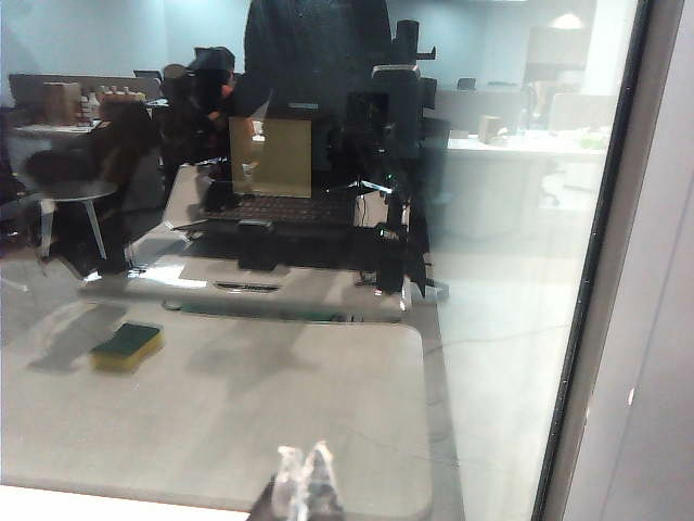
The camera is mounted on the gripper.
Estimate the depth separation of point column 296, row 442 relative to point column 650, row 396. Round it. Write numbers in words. nine inches
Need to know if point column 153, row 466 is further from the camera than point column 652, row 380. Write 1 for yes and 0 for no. 1
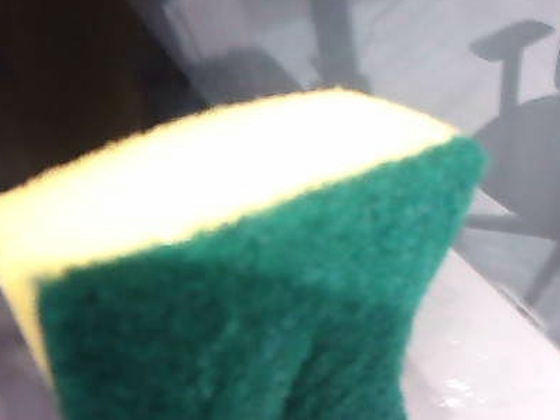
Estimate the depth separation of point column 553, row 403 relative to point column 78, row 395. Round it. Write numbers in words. twenty-five inches
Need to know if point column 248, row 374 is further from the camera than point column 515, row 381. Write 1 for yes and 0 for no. 0
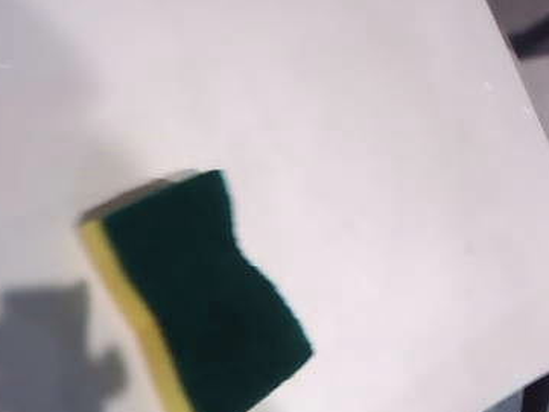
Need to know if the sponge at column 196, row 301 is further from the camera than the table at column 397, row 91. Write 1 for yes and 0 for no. 0
